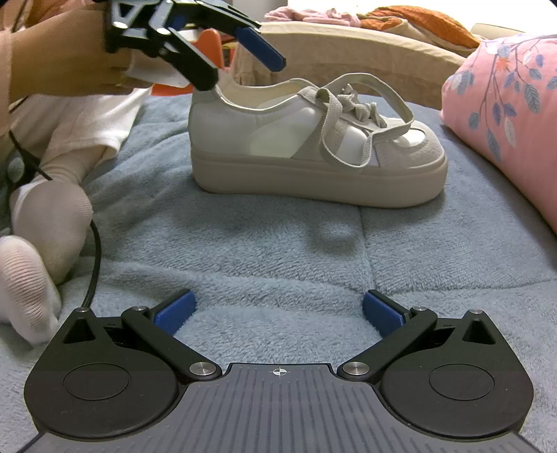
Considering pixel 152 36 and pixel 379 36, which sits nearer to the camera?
pixel 152 36

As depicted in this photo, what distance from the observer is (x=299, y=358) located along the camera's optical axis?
0.12 metres

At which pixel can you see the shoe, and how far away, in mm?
(313, 146), 175 mm

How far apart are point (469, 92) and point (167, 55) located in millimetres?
380

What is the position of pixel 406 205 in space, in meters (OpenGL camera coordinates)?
(0.106, 0.022, -0.197)

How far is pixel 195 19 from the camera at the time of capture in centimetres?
17.0

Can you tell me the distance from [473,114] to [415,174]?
0.22m

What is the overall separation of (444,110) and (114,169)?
19.70 inches

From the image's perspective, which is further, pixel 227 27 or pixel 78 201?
pixel 227 27

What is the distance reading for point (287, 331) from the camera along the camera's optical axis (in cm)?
12.8

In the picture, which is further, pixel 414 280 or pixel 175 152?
pixel 175 152

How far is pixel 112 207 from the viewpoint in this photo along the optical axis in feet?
0.67

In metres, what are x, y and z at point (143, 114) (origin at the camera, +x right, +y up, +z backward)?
(-0.254, 0.218, -0.403)

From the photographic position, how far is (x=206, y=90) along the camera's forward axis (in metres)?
0.15

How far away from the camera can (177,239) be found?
176 mm

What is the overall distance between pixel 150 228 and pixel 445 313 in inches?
8.45

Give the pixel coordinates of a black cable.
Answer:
(97, 264)

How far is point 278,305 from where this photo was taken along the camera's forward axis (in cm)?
14.0

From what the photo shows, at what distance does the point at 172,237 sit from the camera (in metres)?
0.18
